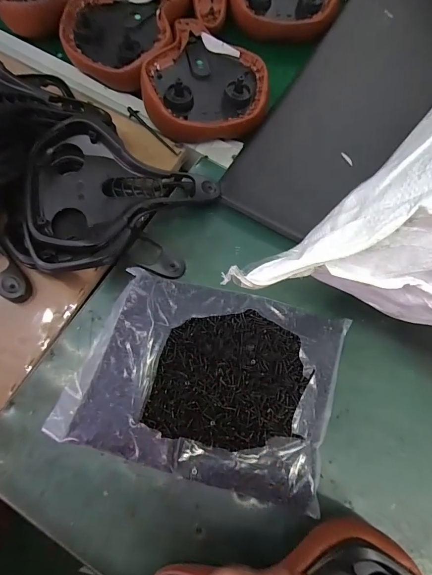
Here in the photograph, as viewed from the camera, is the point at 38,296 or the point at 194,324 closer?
the point at 194,324

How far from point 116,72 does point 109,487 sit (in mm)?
586

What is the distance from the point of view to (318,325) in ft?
1.37

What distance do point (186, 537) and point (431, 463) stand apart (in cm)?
28.8

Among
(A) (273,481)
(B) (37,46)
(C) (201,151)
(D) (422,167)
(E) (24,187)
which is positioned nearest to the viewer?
(D) (422,167)

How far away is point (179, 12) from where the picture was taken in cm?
58.5

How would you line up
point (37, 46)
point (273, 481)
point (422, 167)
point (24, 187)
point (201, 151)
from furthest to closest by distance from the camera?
point (37, 46), point (201, 151), point (24, 187), point (273, 481), point (422, 167)

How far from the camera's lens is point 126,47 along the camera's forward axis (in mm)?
531

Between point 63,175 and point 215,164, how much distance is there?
21.6cm

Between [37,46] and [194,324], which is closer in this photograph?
[194,324]

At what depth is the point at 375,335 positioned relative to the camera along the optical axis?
17.15 inches

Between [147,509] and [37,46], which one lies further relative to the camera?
[37,46]

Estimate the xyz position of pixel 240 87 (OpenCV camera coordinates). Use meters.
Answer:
(0.037, -0.301, 0.511)

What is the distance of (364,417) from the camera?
1.334 feet

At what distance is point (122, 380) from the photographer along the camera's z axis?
0.38m

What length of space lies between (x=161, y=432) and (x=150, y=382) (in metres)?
0.05

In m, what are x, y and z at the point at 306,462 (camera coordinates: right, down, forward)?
(0.098, 0.189, 0.367)

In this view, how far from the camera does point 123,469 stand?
1.250 feet

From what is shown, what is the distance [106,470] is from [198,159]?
441 millimetres

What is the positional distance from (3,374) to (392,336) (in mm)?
487

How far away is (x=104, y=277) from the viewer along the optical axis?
0.46 metres

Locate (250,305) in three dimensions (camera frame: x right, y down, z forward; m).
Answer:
(0.042, 0.021, 0.413)

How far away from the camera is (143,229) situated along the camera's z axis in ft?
1.57
